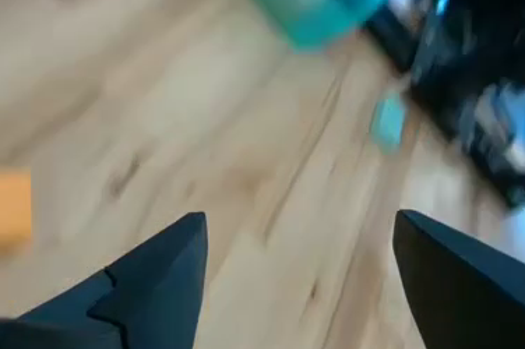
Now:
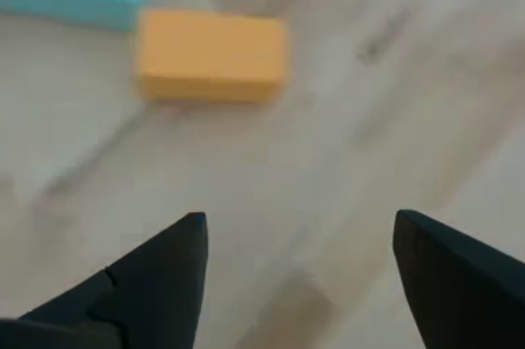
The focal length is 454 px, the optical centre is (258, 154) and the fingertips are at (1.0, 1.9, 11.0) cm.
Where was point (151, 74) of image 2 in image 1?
out of view
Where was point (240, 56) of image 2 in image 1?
out of view
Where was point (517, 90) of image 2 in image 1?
[238, 207]
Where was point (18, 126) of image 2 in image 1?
out of view
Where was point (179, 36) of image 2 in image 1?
out of view
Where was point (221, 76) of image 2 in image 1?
out of view
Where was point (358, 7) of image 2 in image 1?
[99, 149]
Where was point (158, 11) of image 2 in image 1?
out of view
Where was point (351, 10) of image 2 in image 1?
[92, 152]
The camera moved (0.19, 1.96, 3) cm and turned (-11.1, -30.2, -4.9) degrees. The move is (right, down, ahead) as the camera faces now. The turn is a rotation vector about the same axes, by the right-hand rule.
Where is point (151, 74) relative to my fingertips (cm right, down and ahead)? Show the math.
In image 1: out of view, so can't triangulate
Depth ~ 17.8 cm
Right of the camera = (x - centre x) * depth / focal length = (151 - 258) * 17.8 / 454 = -4.2 cm
Down from the camera = (y - centre y) * depth / focal length = (74 - 154) * 17.8 / 454 = -3.1 cm
Offset = (right, down, depth) - fingertips = (-4.2, -3.1, 17.8) - (1.0, 1.9, 11.0) = (-5.2, -5.0, 6.8) cm
Would closing now pinch that exact spot? no
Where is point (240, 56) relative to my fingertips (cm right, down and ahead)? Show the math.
In image 1: out of view, so can't triangulate
Depth ~ 18.7 cm
Right of the camera = (x - centre x) * depth / focal length = (240 - 258) * 18.7 / 454 = -0.7 cm
Down from the camera = (y - centre y) * depth / focal length = (56 - 154) * 18.7 / 454 = -4.0 cm
Offset = (right, down, depth) - fingertips = (-0.7, -4.0, 18.7) - (1.0, 1.9, 11.0) = (-1.7, -5.9, 7.7) cm
Would closing now pinch that exact spot? no
